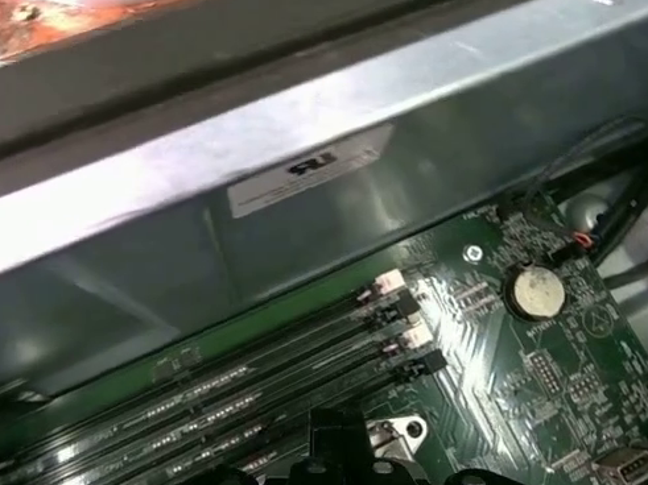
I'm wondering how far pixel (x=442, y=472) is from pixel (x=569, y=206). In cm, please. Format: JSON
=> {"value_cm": 12.8}
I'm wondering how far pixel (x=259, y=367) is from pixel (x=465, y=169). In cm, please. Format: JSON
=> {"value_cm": 9.7}
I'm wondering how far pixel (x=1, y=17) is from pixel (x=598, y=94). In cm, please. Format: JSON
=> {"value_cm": 24.1}
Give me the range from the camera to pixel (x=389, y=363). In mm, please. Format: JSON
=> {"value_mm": 190}
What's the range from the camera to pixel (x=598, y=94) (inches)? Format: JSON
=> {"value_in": 5.4}
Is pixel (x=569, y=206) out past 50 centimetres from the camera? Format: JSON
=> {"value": false}
